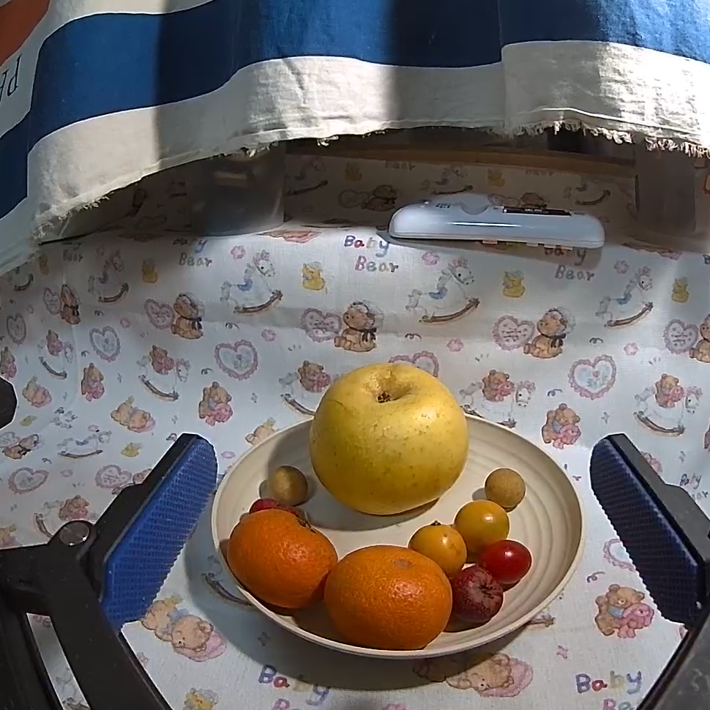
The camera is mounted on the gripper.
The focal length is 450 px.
whats closer to the camera the large yellow apple or the red cherry tomato
=> The red cherry tomato is closest.
How much distance separates the camera from the cream bowl? No need to be exact.
=> It's 9 inches away.
how wide the large yellow apple is? No need to be exact.
=> It measures about 3 inches.
How far off is the dark red fruit from whoever took this picture? No need to be exact.
=> It's about 6 inches away.
